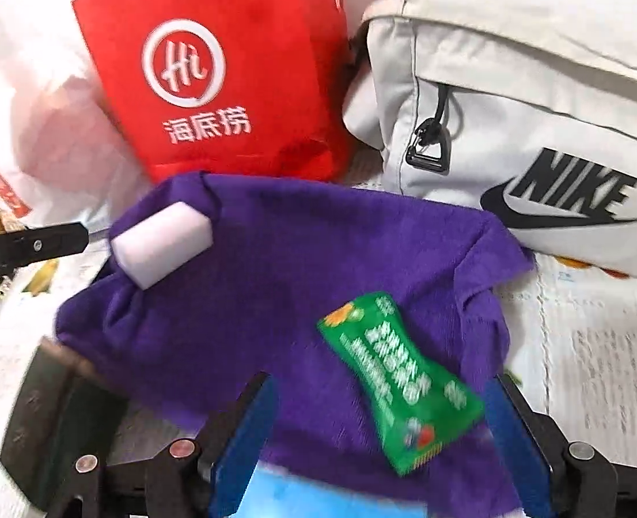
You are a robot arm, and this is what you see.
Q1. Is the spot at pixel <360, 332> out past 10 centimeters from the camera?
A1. Yes

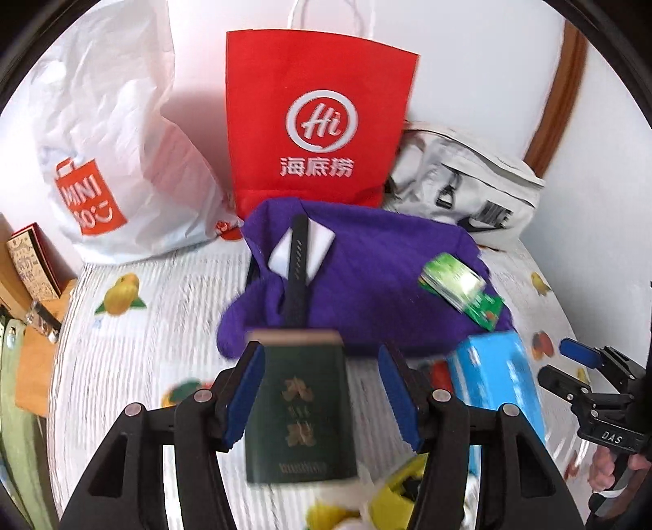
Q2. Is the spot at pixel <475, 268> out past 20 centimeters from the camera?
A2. Yes

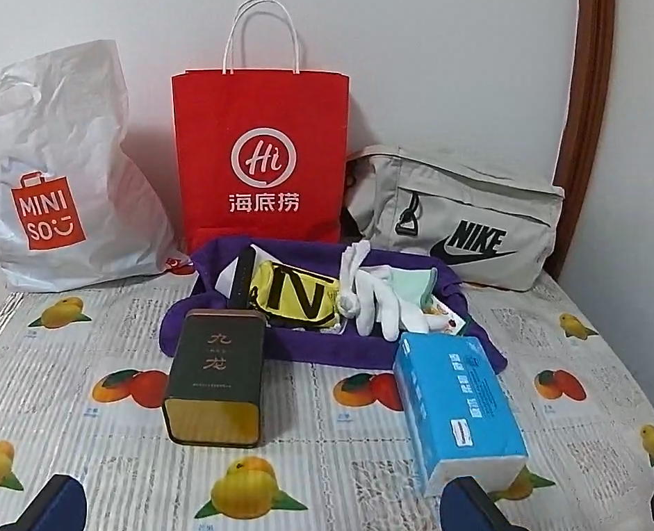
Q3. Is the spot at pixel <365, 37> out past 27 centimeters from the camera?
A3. Yes

